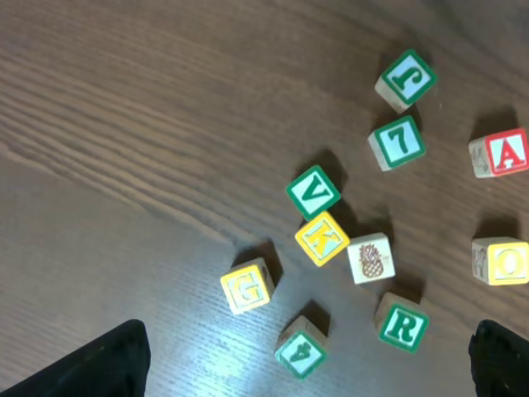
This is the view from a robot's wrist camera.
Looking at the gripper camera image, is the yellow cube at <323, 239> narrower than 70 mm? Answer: yes
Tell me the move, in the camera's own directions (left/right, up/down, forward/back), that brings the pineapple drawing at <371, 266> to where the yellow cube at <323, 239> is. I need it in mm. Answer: left 35, up 19, forward 1
